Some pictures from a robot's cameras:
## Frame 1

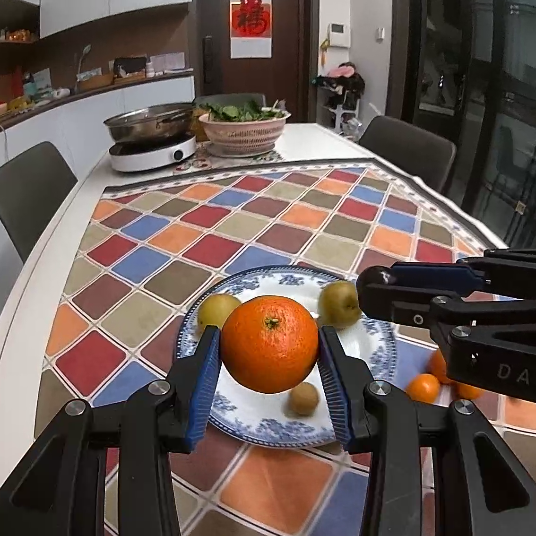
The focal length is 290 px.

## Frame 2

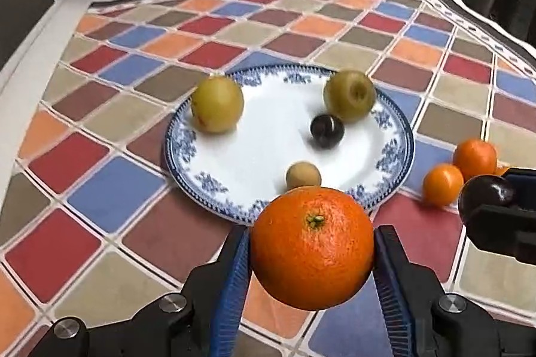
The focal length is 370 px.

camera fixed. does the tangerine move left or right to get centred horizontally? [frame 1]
Left.

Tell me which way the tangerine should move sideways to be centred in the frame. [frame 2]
Left.

